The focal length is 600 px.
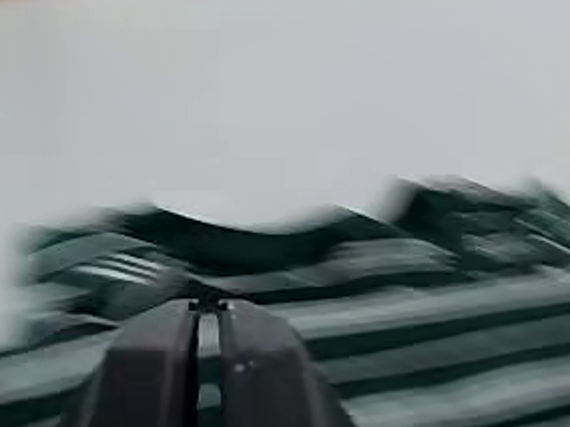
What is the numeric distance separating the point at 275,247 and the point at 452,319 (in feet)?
0.222

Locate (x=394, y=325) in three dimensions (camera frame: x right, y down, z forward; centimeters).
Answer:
(3.6, 3.8, 20.3)

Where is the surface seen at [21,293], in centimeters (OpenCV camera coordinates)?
(-9.1, 2.7, 20.1)

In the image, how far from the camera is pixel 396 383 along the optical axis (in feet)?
0.607

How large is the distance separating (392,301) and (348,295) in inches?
0.60

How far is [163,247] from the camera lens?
218mm

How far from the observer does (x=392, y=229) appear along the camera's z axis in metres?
0.256

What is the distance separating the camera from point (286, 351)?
74 mm

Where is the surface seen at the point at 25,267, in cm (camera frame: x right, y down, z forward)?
(-9.5, 2.0, 21.4)

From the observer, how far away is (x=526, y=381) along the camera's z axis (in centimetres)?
19.8

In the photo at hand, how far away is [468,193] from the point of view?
305 mm

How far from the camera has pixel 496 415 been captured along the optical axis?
0.186 metres

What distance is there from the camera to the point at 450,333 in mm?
205

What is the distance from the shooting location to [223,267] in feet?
0.715
